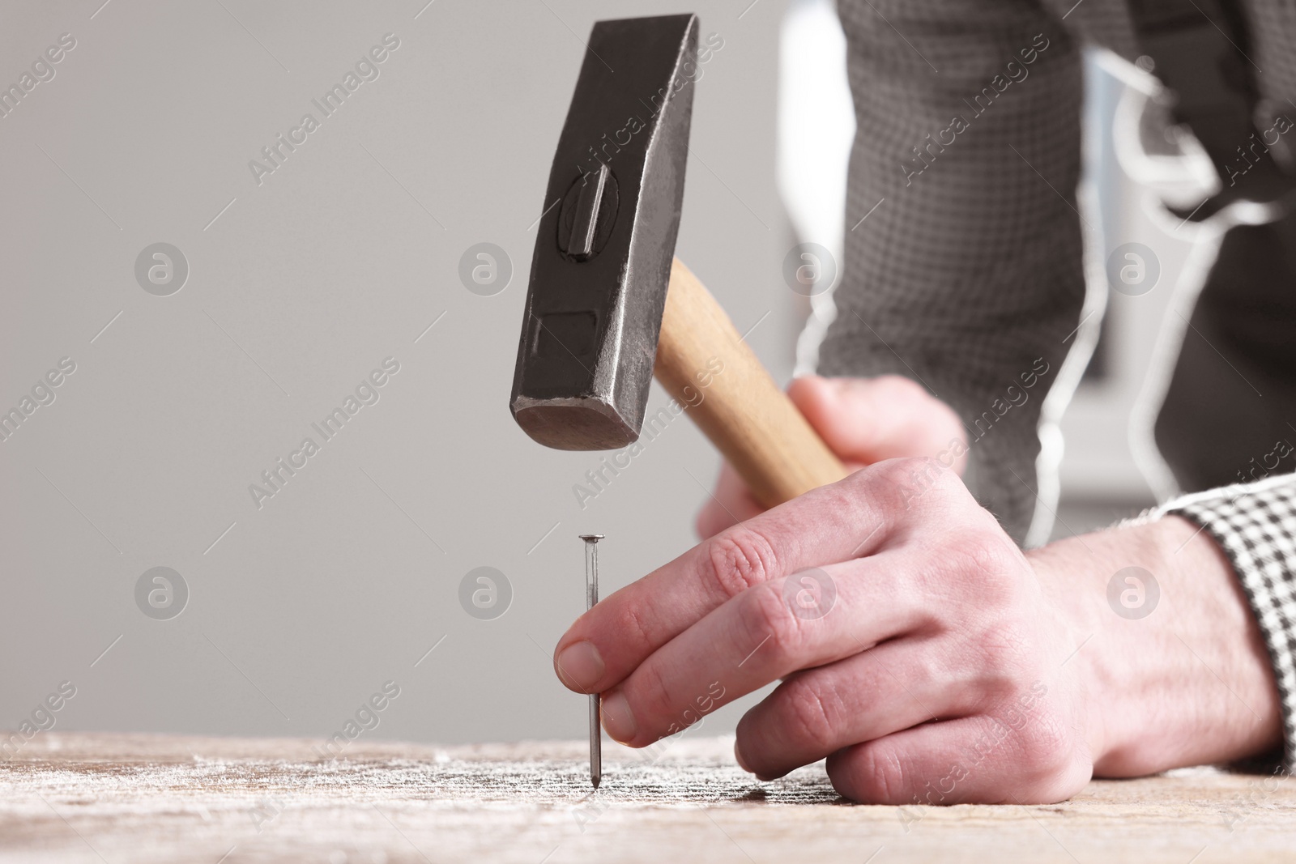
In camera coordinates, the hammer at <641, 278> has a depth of three hundred sixteen millimetres.
